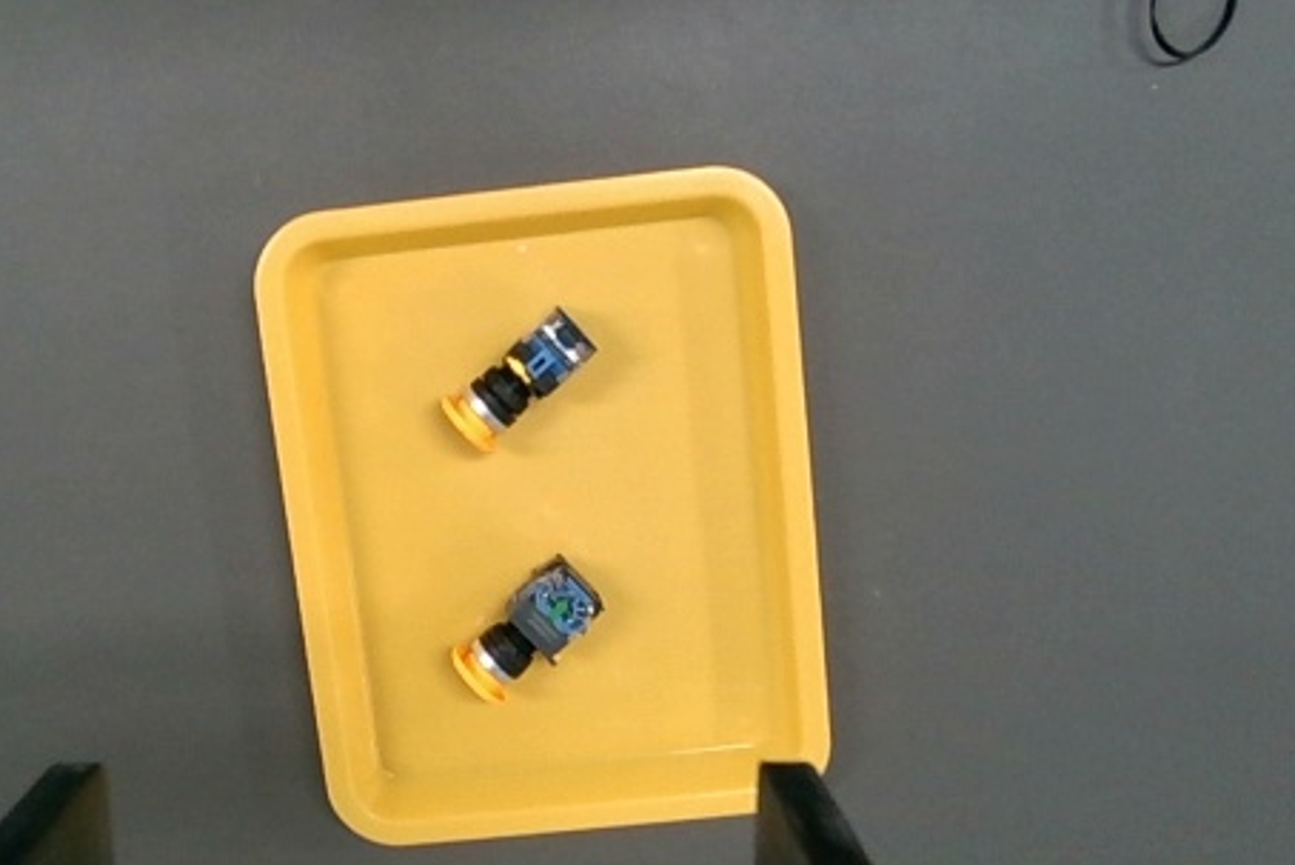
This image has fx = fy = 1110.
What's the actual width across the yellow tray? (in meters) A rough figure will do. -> I'd put it at 0.26 m.
